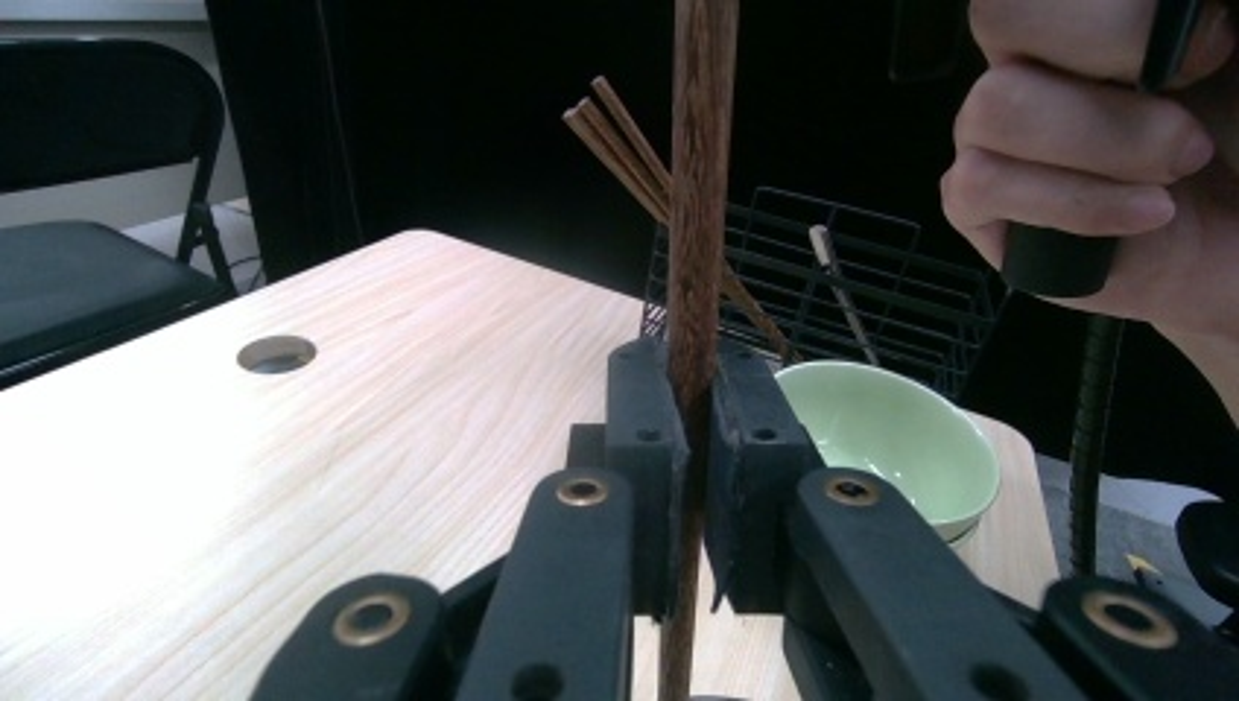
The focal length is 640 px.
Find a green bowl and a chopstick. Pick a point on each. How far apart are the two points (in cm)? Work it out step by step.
Green bowl: pixel (883, 427), depth ≈ 36.6 cm
Chopstick: pixel (620, 147), depth ≈ 35.4 cm
Difference across the image ≈ 22.0 cm
Depth difference = 36.6 − 35.4 = 1.2 cm
Total distance = √(difference across the image² + depth difference²) = √(22.0² + 1.2²) = 22.0 cm
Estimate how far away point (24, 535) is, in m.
0.294
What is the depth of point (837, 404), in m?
0.370
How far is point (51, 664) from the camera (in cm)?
24.9
